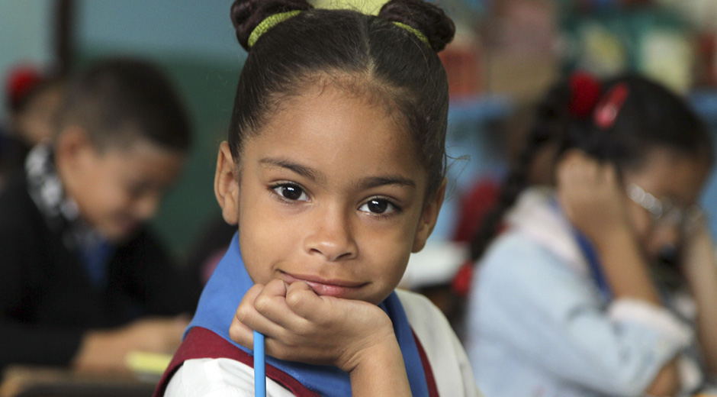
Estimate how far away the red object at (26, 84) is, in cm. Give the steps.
Opposite edges: (39, 70), (7, 106)
Real size ≈ 8.5 cm
Size in pixels = √((39 − 7)² + (106 − 70)²) = 48 px
Focal length ≈ 1730 px
Depth = focal length × real size / size in pixels = 1730 × 8.5 / 48 = 306.4 cm
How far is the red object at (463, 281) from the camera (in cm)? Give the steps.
Opposite edges: (468, 261), (458, 295)
Real size ≈ 3.9 cm
Size in pixels = √((468 − 458)² + (295 − 261)²) = 35 px
Depth = focal length × real size / size in pixels = 1730 × 3.9 / 35 = 192.8 cm
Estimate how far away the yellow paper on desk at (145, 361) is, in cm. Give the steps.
Opposite edges: (125, 359), (168, 365)
Real size ≈ 3.7 cm
Size in pixels = √((168 − 125)² + (365 − 359)²) = 43 px
Depth = focal length × real size / size in pixels = 1730 × 3.7 / 43 = 148.9 cm
